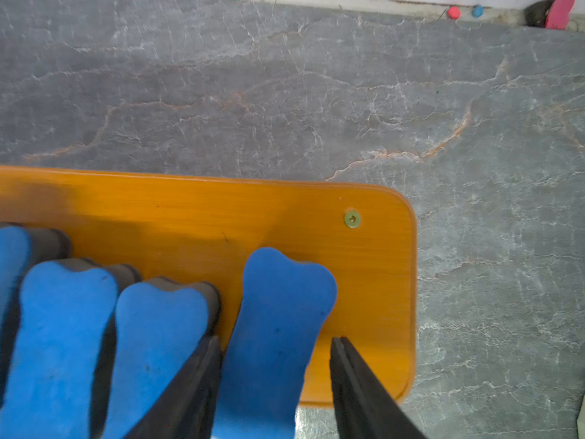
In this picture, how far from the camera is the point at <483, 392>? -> 274 millimeters.
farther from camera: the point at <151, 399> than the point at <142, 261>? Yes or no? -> No.
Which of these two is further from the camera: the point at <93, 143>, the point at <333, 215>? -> The point at <93, 143>.
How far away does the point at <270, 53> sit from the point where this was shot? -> 273 millimeters.
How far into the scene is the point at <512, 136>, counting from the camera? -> 293 millimeters.
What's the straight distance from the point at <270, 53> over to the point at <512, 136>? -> 284 millimeters.
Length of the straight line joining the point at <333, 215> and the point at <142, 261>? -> 93 millimeters.
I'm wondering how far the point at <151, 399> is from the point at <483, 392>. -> 324 millimeters.
